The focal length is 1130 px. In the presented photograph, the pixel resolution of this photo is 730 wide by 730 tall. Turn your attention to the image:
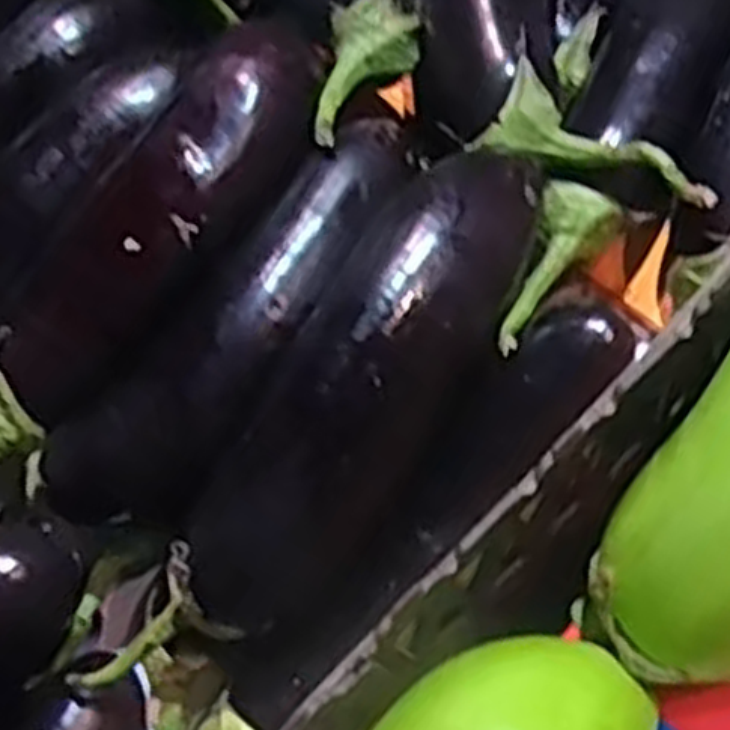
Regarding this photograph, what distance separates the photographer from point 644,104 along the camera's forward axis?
0.499 meters

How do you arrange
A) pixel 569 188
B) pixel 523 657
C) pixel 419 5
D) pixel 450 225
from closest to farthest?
pixel 523 657 → pixel 450 225 → pixel 569 188 → pixel 419 5

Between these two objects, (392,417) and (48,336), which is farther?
(48,336)

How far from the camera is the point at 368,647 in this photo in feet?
1.278

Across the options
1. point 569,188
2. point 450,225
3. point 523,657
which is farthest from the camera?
point 569,188

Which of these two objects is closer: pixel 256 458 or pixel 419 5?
pixel 256 458

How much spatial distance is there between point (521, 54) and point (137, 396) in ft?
0.713

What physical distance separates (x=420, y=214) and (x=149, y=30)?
230 mm

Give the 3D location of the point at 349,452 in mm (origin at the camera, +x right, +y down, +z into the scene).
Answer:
(-5, 33, 420)

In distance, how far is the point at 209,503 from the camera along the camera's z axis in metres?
0.430

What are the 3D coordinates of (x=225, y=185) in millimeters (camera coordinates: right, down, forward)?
(-60, -77, 498)

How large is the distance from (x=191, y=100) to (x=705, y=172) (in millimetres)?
225

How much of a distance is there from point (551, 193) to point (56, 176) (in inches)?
8.97

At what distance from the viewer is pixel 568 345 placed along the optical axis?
436 mm

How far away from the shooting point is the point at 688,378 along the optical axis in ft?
1.386

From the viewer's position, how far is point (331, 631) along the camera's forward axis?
1.475 ft

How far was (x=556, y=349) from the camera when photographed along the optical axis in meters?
0.436

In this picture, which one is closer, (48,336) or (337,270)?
(337,270)

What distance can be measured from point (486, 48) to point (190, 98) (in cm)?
13.1

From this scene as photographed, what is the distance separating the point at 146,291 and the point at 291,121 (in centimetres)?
9.8

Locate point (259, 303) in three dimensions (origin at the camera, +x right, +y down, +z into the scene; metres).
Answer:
(-0.043, -0.025, 0.468)

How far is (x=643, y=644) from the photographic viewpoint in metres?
0.388

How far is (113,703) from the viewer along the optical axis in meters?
0.487
